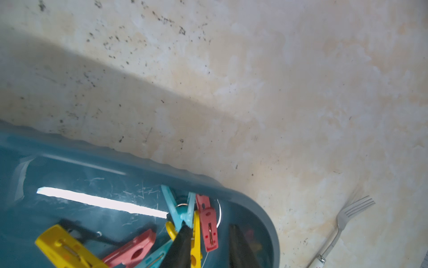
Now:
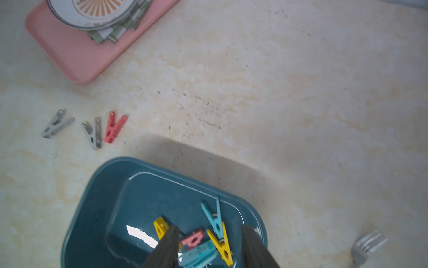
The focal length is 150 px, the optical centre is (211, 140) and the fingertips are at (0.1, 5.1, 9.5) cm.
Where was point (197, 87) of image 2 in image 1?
out of view
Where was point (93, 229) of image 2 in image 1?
out of view
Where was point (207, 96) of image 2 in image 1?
out of view
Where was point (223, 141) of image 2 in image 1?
[191, 65]
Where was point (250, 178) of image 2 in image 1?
[236, 138]
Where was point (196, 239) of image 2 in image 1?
[141, 251]
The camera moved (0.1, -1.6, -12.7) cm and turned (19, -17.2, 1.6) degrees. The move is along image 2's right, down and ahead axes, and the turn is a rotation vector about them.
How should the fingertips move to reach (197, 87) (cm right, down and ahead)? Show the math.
In image 1: out of view, so can't triangulate
Depth ≈ 28.7 cm
Right of the camera ≈ -2.7 cm
Down from the camera ≈ -9.5 cm
Offset = (right, down, depth) - fingertips = (-2.7, -9.5, 28.7) - (0.1, 5.1, 9.5) = (-2.8, -14.6, 19.2) cm
Between the fingers? no
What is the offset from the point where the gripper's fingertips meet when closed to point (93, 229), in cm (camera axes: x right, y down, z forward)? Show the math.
In image 1: out of view, so can't triangulate
Depth ≈ 21.8 cm
Right of the camera ≈ -17.2 cm
Down from the camera ≈ 12.0 cm
Offset = (right, down, depth) - fingertips = (-17.2, 12.0, 21.8) - (0.1, 5.1, 9.5) = (-17.3, 6.9, 12.3) cm
Between the fingers? no
